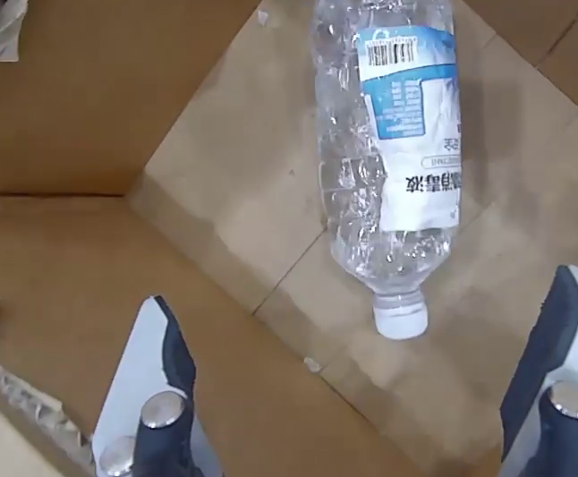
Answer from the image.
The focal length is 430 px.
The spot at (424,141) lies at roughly 20.0 cm from the camera.
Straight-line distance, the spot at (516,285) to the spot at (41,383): 23.2 cm.
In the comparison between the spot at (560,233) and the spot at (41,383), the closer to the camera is the spot at (41,383).
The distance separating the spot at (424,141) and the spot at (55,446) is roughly 18.5 cm.
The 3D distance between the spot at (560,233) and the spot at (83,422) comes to 24.5 cm.
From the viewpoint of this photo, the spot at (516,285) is 23.7 cm away.
